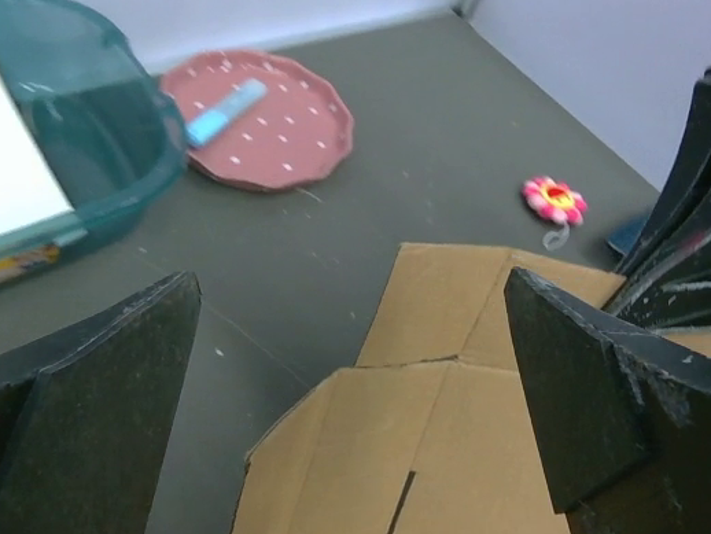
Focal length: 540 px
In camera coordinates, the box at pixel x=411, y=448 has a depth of 231 mm.
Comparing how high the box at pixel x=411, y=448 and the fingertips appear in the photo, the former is lower.
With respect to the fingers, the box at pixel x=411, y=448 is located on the right.
